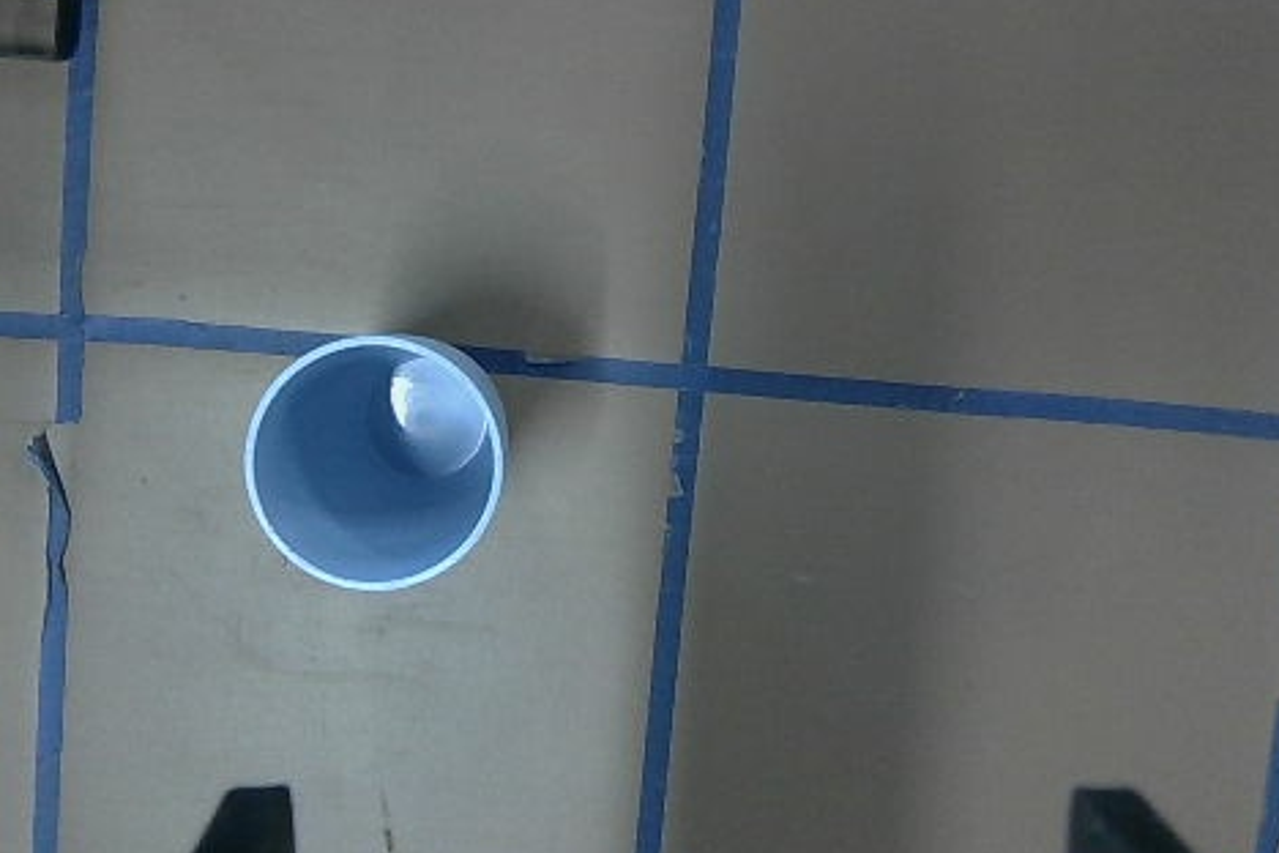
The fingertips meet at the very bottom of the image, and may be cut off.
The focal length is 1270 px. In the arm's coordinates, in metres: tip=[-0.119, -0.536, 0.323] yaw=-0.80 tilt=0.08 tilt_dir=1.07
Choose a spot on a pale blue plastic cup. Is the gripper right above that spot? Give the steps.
Pale blue plastic cup: at (375, 447)
Going straight down, the gripper lands at: (632, 479)
Offset right in the picture ~ -0.097 m
Offset up in the picture ~ 0.015 m
Picture right, in the arm's axes = (cos(yaw), sin(yaw)) = (cos(-0.80), sin(-0.80)) = (0.697, -0.717)
Picture up, in the arm's axes = (-sin(yaw), cos(yaw)) = (0.717, 0.697)
Move = offset right * picture right + offset up * picture up = -0.097 * (0.697, -0.717) + 0.015 * (0.717, 0.697) = (-0.057, 0.080) m
Goal = tip + move = (-0.119, -0.536) + (-0.057, 0.080) = (-0.176, -0.456) m
Length of the move = sqrt((-0.057)**2 + 0.080**2) = 0.098 m
Lined up (within 0.02 m)? 0.098 >= 0.02, so no
